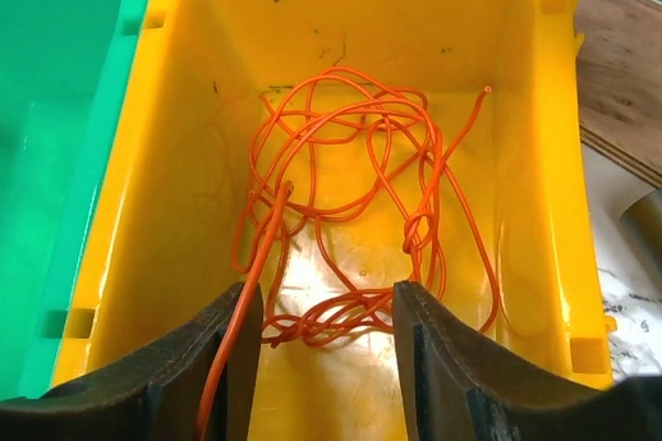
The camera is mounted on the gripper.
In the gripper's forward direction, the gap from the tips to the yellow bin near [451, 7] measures 3 in.
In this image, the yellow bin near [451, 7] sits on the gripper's right.
